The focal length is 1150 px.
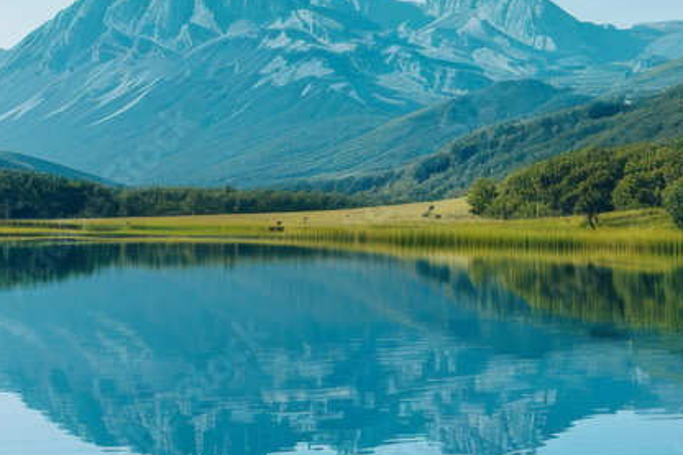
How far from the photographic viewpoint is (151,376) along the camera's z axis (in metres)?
37.8

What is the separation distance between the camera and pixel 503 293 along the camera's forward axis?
71.0 meters

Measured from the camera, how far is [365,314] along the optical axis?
58900mm

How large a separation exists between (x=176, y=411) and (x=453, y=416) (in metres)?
7.47

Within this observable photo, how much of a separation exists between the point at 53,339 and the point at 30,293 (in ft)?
80.1

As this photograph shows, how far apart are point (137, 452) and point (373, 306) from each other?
3745 centimetres

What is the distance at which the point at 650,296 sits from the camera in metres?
65.9

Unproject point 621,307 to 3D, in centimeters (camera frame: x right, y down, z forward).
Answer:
(1405, 405, 5954)

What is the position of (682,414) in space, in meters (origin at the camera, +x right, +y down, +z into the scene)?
(8.79, 4.85, 30.78)

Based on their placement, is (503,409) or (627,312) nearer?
(503,409)

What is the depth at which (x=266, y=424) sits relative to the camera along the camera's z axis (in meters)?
29.7

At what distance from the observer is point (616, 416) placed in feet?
101

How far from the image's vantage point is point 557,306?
2422 inches

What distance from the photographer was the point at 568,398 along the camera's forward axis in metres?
33.3

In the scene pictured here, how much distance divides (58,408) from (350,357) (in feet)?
43.8

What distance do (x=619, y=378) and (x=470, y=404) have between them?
6.86m

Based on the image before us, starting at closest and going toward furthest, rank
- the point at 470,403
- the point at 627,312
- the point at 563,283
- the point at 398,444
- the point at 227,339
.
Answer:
the point at 398,444 < the point at 470,403 < the point at 227,339 < the point at 627,312 < the point at 563,283

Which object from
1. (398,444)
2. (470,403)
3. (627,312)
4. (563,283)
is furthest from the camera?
(563,283)

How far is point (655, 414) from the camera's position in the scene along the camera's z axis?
30.8 meters

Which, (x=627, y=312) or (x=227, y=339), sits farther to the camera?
(x=627, y=312)

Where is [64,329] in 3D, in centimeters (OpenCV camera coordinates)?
(-1254, 462, 5139)

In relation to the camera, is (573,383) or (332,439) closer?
(332,439)

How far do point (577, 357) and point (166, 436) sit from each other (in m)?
18.4
